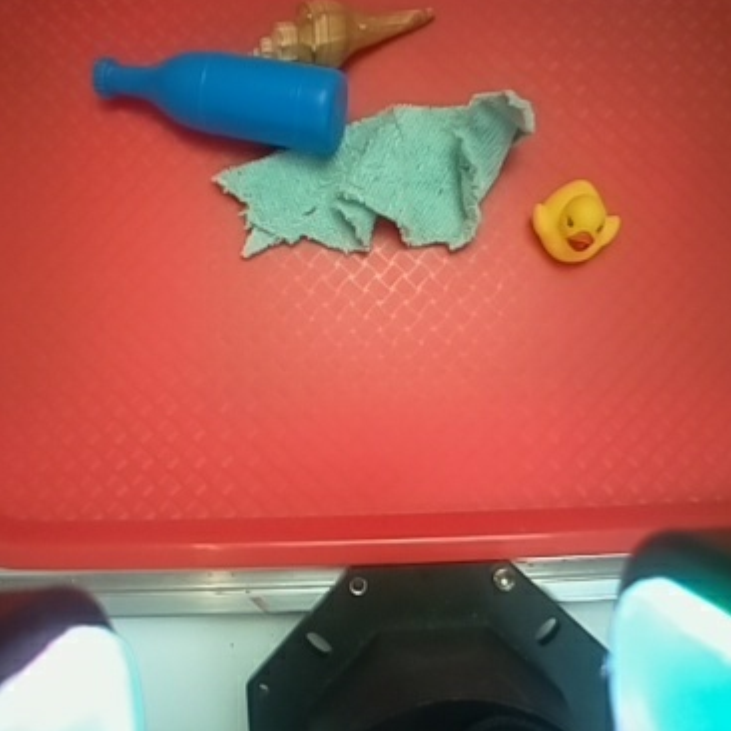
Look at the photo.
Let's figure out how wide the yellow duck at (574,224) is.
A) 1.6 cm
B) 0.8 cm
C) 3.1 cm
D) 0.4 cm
C)
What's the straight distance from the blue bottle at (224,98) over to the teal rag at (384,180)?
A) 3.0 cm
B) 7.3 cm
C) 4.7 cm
B)
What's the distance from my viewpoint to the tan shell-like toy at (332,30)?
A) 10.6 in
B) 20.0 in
A)
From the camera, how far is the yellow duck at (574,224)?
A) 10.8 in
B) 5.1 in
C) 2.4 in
A)
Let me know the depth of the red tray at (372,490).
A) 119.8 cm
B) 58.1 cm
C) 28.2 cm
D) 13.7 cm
C)
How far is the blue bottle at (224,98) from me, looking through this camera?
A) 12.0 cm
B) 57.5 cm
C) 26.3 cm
C)
